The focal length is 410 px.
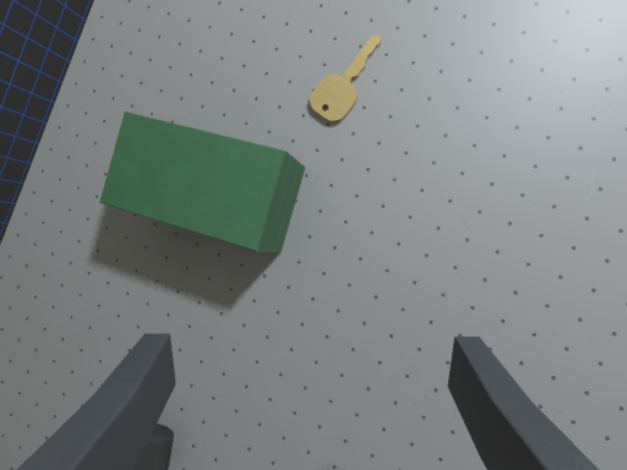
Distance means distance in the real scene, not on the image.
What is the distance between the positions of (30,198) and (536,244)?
321mm

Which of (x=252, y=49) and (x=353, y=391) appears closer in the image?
(x=353, y=391)

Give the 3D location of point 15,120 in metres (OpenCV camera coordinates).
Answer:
(-0.445, -0.171, 0.615)

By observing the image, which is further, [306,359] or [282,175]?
[306,359]

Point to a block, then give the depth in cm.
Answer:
[203, 182], 21.1 cm

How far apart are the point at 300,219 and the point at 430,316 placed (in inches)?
3.55

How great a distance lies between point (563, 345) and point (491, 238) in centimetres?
6.4

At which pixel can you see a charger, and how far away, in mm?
[157,449], 236 mm

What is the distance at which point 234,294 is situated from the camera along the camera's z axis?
0.248 m

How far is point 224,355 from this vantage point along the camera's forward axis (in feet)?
0.813

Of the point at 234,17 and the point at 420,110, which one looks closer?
the point at 420,110

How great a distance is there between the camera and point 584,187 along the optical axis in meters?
0.208

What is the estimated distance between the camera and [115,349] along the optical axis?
0.265 m

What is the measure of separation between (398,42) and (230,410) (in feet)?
0.770

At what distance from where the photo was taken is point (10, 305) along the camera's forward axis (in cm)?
28.5

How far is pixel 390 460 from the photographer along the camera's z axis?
0.223 metres

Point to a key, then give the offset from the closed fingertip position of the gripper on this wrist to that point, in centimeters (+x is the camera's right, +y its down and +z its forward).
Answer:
(342, 87), offset (1.7, -12.6, 9.9)

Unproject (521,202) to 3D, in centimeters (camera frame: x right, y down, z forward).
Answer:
(10.8, -1.7, 21.4)

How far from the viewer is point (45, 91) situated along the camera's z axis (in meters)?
0.640

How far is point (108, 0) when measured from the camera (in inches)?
10.96
